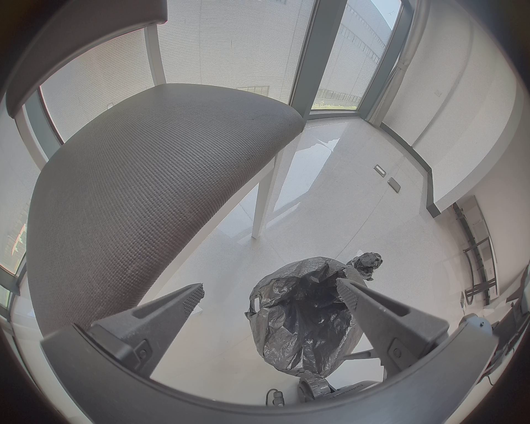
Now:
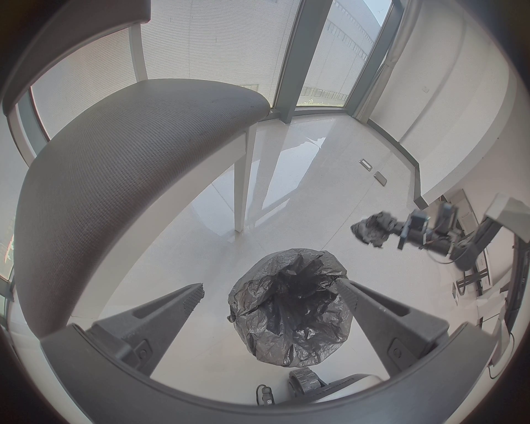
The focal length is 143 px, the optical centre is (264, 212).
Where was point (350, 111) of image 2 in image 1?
[363, 114]
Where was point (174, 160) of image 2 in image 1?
[225, 189]
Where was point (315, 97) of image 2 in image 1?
[326, 99]
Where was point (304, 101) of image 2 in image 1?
[316, 103]
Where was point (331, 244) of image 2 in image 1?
[345, 252]
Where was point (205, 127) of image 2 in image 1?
[252, 151]
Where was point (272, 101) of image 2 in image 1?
[286, 104]
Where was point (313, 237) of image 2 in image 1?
[327, 245]
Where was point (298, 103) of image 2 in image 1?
[312, 107]
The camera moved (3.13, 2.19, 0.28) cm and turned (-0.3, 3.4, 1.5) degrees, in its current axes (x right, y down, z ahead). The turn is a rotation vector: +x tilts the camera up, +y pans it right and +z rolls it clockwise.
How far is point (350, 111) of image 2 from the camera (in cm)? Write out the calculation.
In image 1: (363, 114)
Lens distortion: too large to triangulate
Depth ~ 165.7 cm
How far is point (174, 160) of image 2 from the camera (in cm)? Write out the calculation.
In image 1: (225, 189)
Lens distortion: too large to triangulate
Depth ~ 8.7 cm
